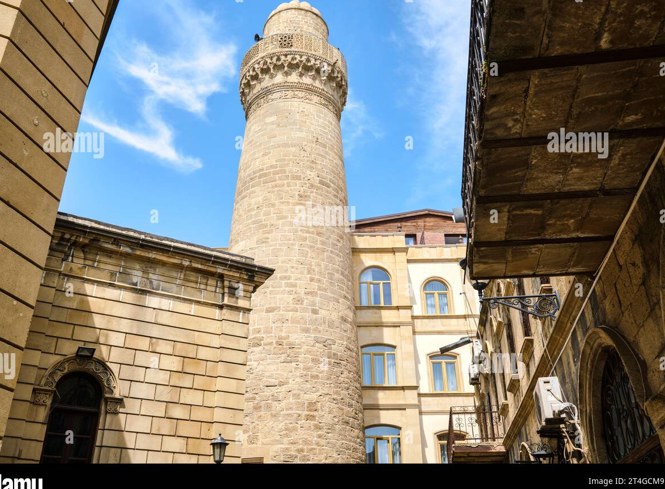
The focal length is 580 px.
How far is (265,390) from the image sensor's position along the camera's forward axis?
16906mm

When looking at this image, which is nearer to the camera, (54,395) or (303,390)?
(54,395)

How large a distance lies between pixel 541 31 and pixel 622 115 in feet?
4.37

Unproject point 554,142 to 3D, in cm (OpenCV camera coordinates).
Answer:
(207, -95, 543)

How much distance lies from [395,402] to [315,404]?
6969 millimetres

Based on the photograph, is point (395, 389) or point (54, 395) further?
point (395, 389)

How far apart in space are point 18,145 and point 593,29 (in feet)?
18.1

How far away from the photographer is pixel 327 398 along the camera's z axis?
17.3m

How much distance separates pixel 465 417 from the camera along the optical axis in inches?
861

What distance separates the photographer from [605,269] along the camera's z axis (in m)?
7.23

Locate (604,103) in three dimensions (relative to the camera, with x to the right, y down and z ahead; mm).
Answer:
(2369, -1229, 5096)

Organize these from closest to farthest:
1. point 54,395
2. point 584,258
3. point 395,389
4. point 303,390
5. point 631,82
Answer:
point 631,82, point 584,258, point 54,395, point 303,390, point 395,389

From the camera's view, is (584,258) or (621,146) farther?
(584,258)

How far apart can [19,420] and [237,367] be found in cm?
383

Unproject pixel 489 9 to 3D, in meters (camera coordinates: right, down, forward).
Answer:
(1.15, -1.73, 4.29)

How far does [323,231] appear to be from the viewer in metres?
20.1

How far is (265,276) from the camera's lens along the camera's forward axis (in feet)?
40.8

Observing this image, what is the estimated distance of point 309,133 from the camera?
21.5 m

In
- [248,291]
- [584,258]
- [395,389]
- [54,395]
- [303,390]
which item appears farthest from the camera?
[395,389]

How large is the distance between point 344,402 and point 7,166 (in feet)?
44.8

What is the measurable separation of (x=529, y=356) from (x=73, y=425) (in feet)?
29.4

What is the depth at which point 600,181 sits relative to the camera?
593 cm

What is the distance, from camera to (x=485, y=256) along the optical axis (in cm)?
718
